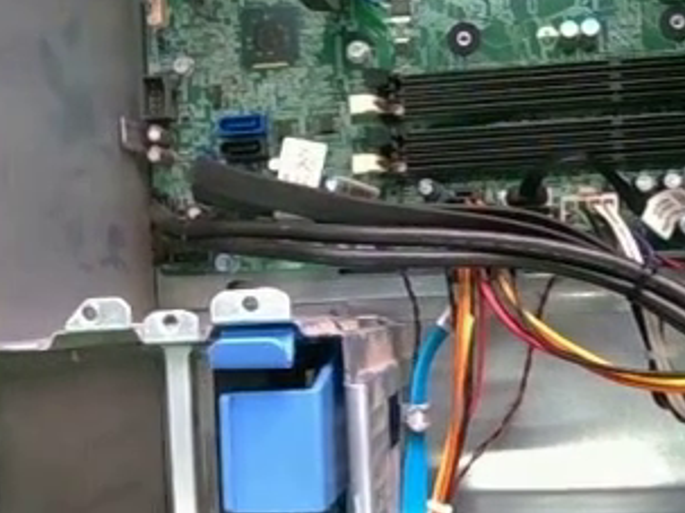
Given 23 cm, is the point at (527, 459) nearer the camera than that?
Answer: no
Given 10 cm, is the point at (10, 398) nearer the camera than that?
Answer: no
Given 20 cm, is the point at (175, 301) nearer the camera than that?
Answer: no
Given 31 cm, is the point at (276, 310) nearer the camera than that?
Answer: yes
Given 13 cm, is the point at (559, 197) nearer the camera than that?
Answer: no
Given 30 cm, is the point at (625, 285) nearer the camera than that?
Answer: yes
